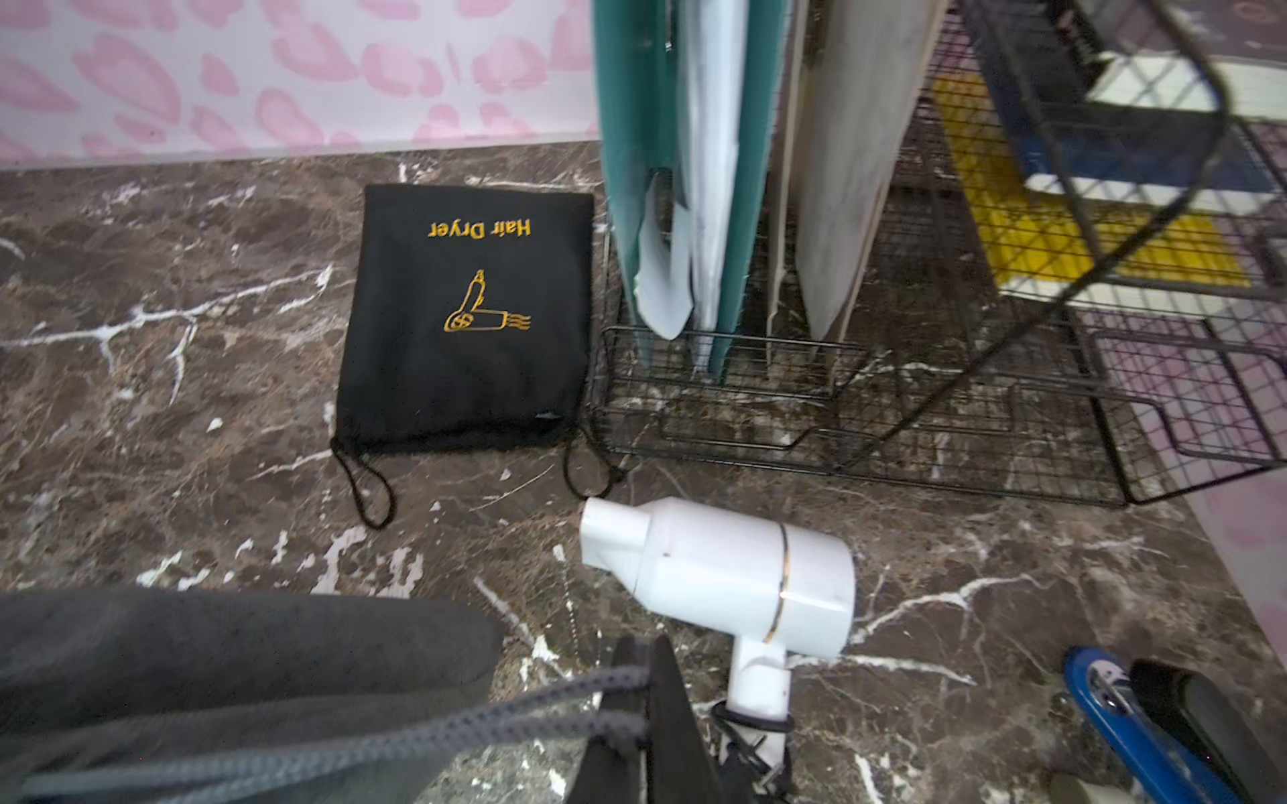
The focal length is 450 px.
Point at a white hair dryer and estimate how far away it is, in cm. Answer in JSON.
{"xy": [744, 576], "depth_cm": 25.0}
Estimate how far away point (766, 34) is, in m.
0.152
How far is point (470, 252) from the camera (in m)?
0.402
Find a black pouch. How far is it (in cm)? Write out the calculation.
Location: (466, 344)
Endpoints: (344, 353), (587, 367)
Size in the image = √((587 - 344)² + (367 - 353)²) = 243 px
Actual size ≈ 19.3 cm
Distance = focal length · actual size / size in the image = 450 · 19.3 / 243 = 35.7 cm
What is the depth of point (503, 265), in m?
0.403
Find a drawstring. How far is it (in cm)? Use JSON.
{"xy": [337, 445], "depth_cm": 33.7}
